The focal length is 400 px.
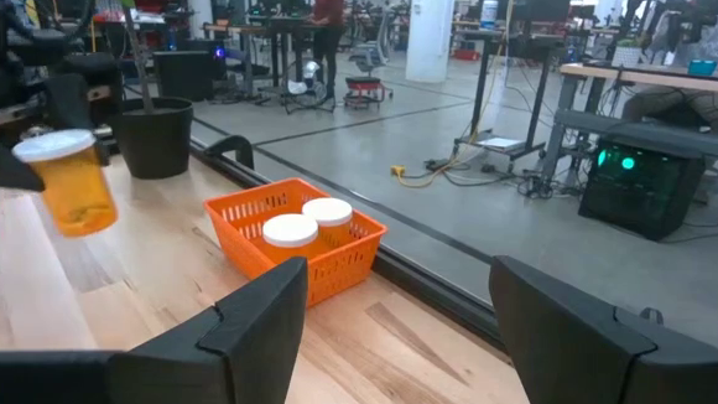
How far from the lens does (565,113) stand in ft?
8.496

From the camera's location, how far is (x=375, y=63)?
5305 millimetres

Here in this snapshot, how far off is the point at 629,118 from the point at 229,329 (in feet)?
10.930

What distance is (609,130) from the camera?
2346 millimetres

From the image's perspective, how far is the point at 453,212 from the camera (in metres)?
2.413

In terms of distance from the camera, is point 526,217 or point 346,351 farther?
point 526,217

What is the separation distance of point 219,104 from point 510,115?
317.8 cm

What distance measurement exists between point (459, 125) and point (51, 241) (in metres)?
3.963

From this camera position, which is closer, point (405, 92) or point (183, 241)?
point (183, 241)

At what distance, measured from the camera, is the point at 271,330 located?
0.077 m

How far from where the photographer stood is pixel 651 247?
2.108 meters

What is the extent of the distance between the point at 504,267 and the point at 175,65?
16.898 ft

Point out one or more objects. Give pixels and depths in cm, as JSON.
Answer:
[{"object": "bottle", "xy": [71, 184], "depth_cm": 27.4}]

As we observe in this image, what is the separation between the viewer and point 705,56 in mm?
2254

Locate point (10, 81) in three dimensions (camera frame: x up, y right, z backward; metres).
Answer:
(0.089, -0.257, -0.296)

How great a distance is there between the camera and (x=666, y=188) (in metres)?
2.131

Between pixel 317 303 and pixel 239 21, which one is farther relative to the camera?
pixel 239 21

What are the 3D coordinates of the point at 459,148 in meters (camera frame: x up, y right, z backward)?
(0.462, 0.866, -3.442)
